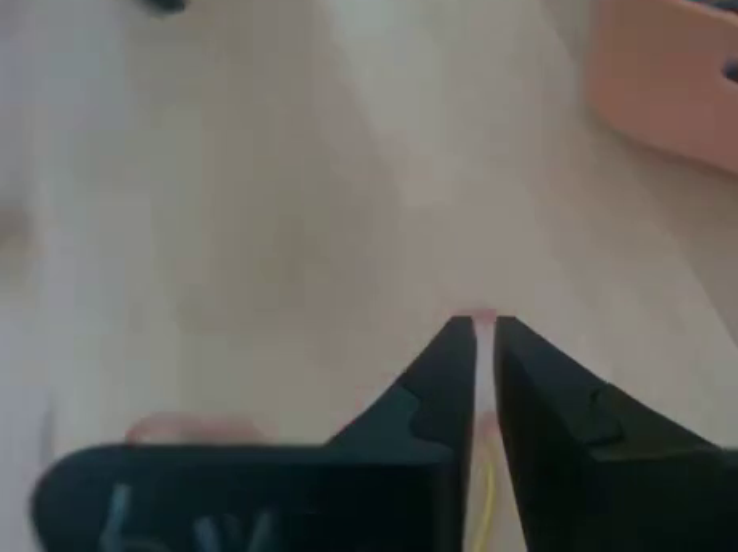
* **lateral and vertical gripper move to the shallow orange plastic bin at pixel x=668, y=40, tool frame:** right 6 centimeters / up 6 centimeters
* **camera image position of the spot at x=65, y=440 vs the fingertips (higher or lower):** lower
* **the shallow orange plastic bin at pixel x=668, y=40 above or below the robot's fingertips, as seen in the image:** above
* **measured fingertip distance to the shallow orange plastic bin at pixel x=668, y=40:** 11 centimeters
